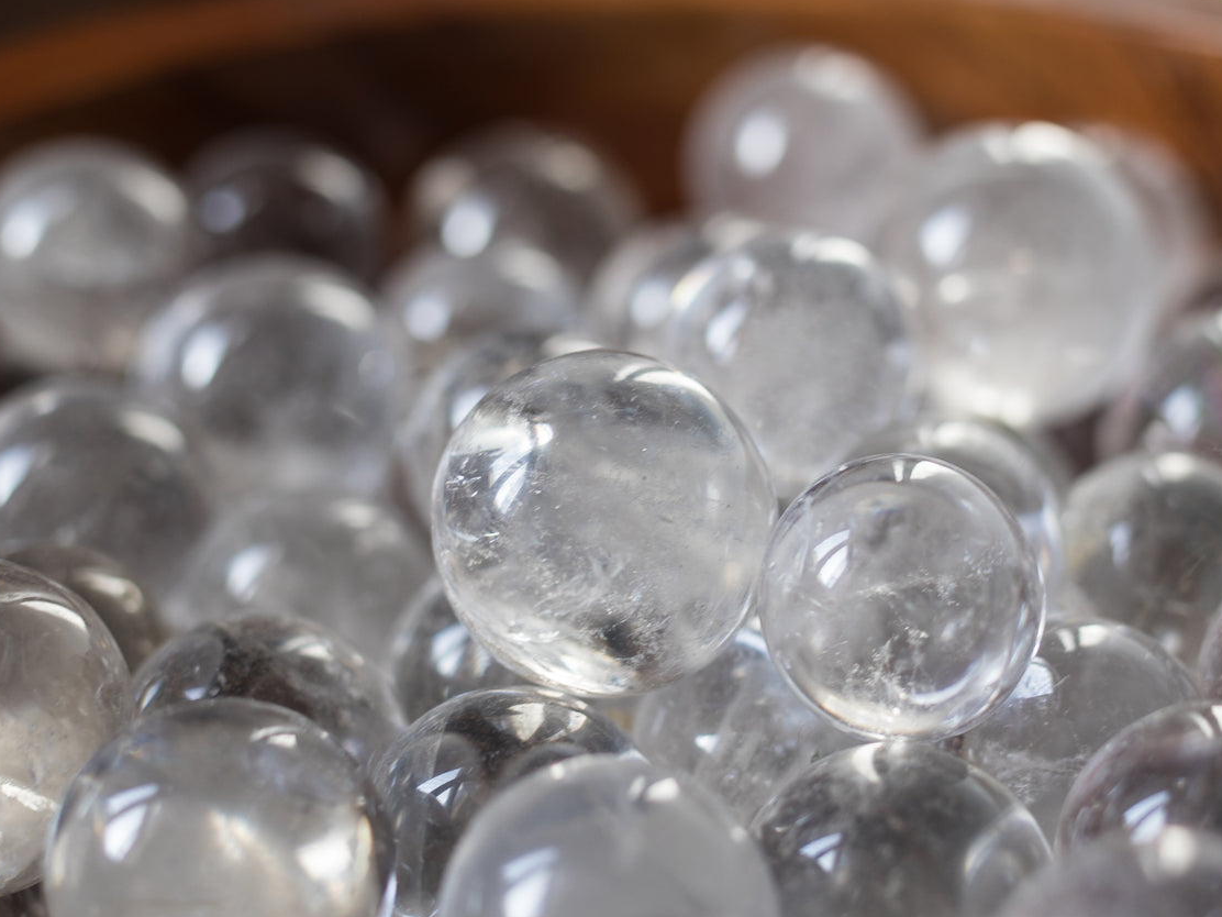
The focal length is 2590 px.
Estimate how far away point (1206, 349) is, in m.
0.227
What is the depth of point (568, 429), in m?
0.179
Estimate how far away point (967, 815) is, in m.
0.168
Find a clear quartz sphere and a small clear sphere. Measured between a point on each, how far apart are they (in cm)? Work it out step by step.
Clear quartz sphere: pixel (602, 522), depth ≈ 17.8 cm
Small clear sphere: pixel (217, 847), depth ≈ 16.2 cm
Offset in the image plane ≈ 3.1 cm
Depth offset = 17.8 − 16.2 = 1.6 cm
Straight-line distance = √(offset in the image plane² + depth offset²) = √(3.1² + 1.6²) = 3.5 cm
